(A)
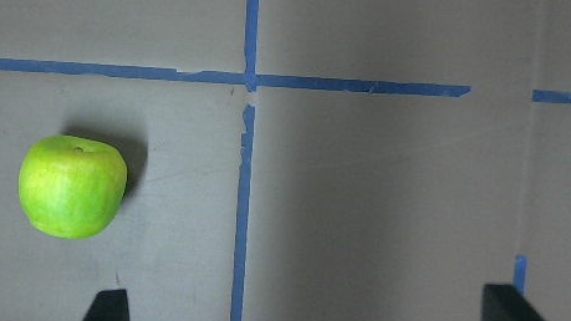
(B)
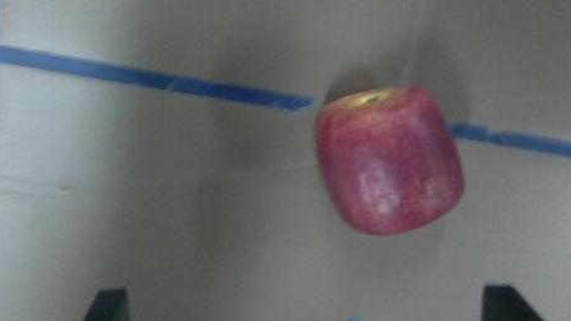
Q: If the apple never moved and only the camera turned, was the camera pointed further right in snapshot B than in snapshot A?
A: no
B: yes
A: A: no
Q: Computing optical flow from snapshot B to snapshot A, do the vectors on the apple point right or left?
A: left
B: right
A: A: left
